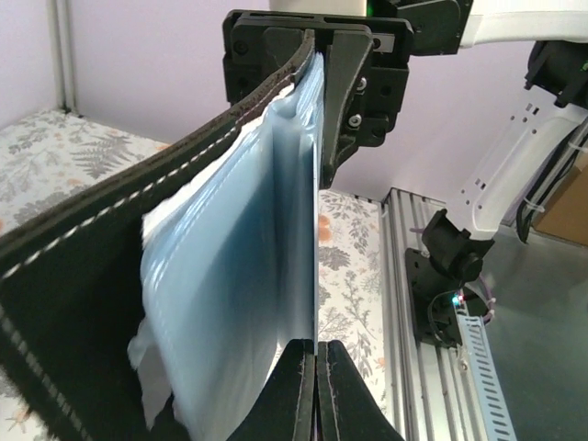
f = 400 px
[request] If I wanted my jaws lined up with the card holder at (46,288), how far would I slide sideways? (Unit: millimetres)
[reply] Looks like 41 millimetres left.
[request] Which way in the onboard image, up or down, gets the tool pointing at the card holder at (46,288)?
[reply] Camera frame says up.
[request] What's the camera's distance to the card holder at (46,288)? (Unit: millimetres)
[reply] Approximately 59 millimetres.
